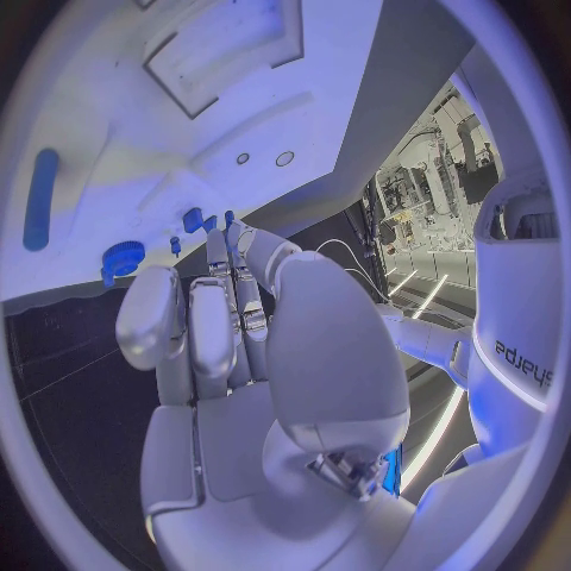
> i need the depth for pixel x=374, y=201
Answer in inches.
22 inches from the camera.
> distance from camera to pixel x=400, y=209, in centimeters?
258 centimeters.
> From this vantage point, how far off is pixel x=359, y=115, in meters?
It's 0.13 meters away.
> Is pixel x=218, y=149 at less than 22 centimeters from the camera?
yes
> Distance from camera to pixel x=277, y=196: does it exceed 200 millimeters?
yes
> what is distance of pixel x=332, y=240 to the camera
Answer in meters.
Somewhere near 0.64 meters.
